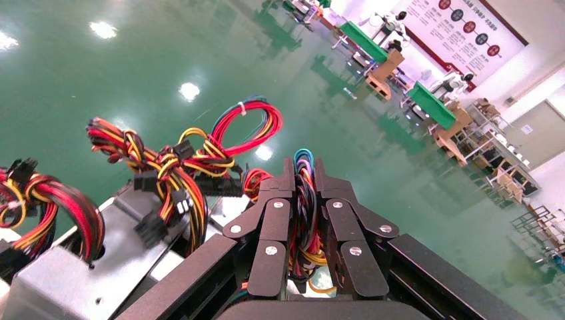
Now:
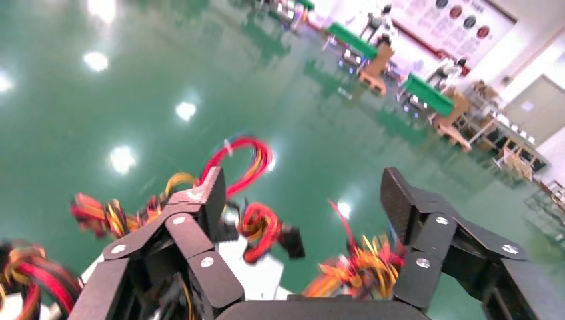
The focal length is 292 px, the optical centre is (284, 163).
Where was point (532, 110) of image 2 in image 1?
[530, 134]
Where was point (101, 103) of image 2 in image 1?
[106, 70]
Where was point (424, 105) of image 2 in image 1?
[426, 115]
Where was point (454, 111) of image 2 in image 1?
[455, 125]
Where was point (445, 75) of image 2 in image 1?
[450, 88]
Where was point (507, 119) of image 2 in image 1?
[505, 140]
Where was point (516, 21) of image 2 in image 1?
[526, 43]
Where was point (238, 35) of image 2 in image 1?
[250, 22]
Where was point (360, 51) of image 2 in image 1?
[369, 54]
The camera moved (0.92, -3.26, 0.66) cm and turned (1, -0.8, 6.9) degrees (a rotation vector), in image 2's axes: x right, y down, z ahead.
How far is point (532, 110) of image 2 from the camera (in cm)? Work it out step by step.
Same point in image 1: (530, 134)
Lens distortion: small
Corrected for the turn = (530, 134) rotated by (-1, 0.8, -6.9) degrees = (531, 109)
Parallax in x = 531 − 532 = -1 px, too small to triangulate
Depth ≈ 601.7 cm
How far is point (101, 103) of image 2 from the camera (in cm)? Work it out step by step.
Same point in image 1: (106, 70)
Lens distortion: small
Corrected for the turn = (106, 70) rotated by (-1, 0.8, -6.9) degrees = (103, 98)
Parallax in y = 98 − 103 = -5 px, too small to triangulate
Depth ≈ 175.1 cm
